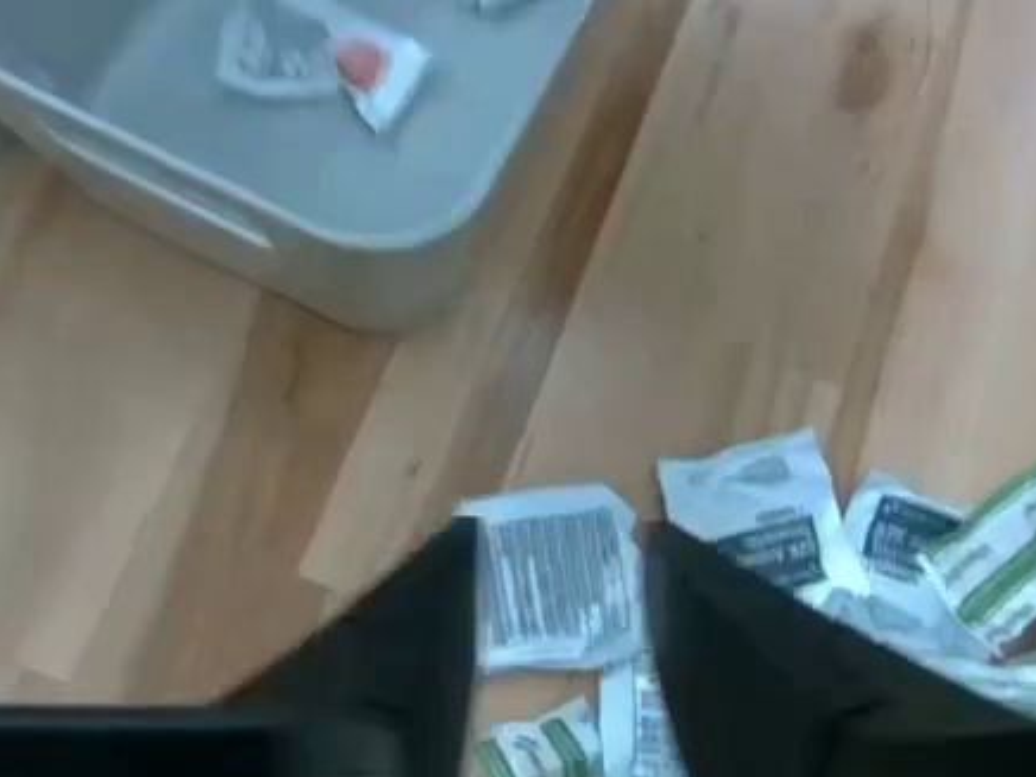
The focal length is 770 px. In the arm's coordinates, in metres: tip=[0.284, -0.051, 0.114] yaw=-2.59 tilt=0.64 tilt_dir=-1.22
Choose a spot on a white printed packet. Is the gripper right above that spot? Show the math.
White printed packet: pixel (547, 578)
Going straight down, the gripper lands at: (478, 611)
Offset right in the picture ≈ 0.020 m
Offset up in the picture ≈ 0.009 m
Picture right, in the arm's axes = (cos(yaw), sin(yaw)) = (cos(-2.59), sin(-2.59)) = (-0.852, -0.524)
Picture up, in the arm's axes = (-sin(yaw), cos(yaw)) = (0.524, -0.852)
Move = offset right × picture right + offset up × picture up = 0.020 × (-0.852, -0.524) + 0.009 × (0.524, -0.852) = (-0.012, -0.018) m
New position = tip + move = (0.284, -0.051) + (-0.012, -0.018) = (0.272, -0.069) m
Distance to move = √((-0.012)² + (-0.018)²) = 0.022 m
Lined up (within 0.02 m)? 0.022 ≥ 0.02, so no
